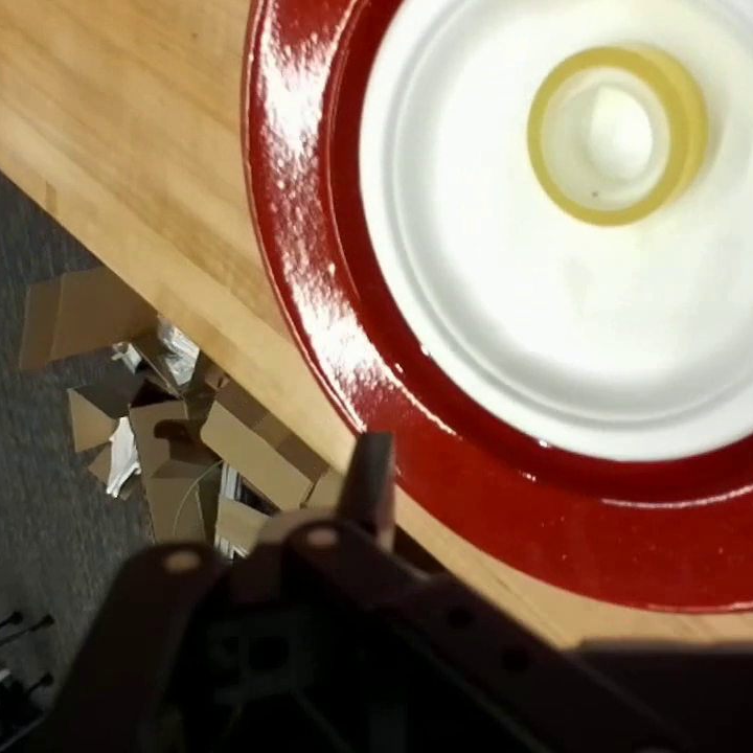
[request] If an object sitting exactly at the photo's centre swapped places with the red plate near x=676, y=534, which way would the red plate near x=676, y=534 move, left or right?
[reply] left
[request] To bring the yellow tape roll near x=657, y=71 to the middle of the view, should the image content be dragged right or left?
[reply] left
